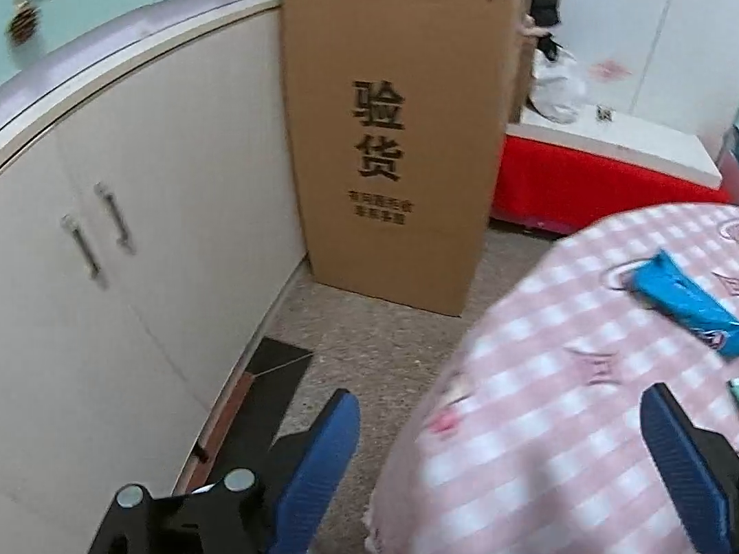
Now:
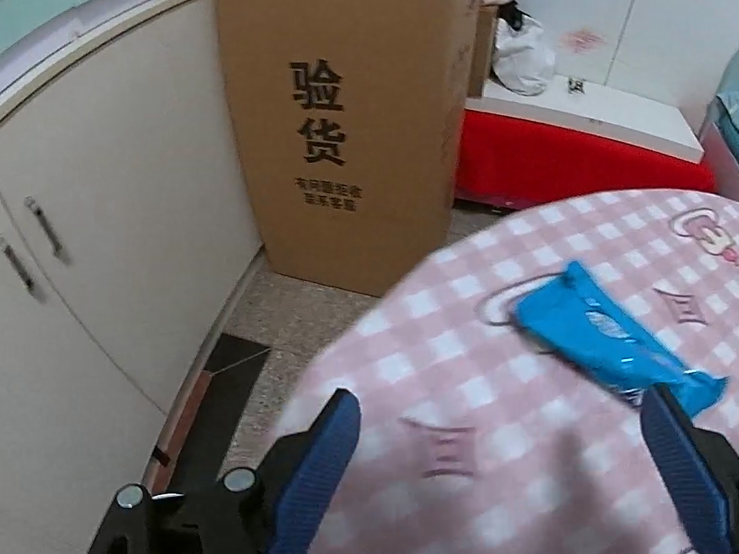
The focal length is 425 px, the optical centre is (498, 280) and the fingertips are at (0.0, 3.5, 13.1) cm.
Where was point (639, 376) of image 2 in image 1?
[715, 321]
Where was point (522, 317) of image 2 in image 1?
[635, 282]
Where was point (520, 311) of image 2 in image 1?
[634, 278]
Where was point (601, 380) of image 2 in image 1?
[689, 325]
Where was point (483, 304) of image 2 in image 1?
[604, 275]
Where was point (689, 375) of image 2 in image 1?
out of view
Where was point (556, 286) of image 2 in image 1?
[651, 266]
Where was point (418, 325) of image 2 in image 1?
[562, 288]
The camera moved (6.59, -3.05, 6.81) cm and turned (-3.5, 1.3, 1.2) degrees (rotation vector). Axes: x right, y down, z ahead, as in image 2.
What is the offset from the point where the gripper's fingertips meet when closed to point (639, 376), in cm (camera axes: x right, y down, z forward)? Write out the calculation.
Match in image 1: (715, 321)
Lens distortion: large, but it has little effect on this depth
With the camera's turn undone = (715, 321) rotated by (3.5, -1.3, -1.2) degrees = (703, 290)
Shift in y = 290 - 376 = -86 px
Pixels from centre = 290 - 280 = 10 px
Depth = (focal length · move down - pixels from centre · move ahead) / shift = (425 · (-3.05) - 10 · 6.81) / (-86) = (-1296.25 - 68.1) / (-86) = -1364.35 / (-86) = 15.9 cm
Right of the camera ≈ 5.6 cm
Down from the camera ≈ 3.8 cm
From the fingertips = (right, down, depth) - fingertips = (5.6, 3.8, 15.9) - (0.0, 3.5, 13.1) = (5.6, 0.3, 2.8) cm
Between the fingers? no
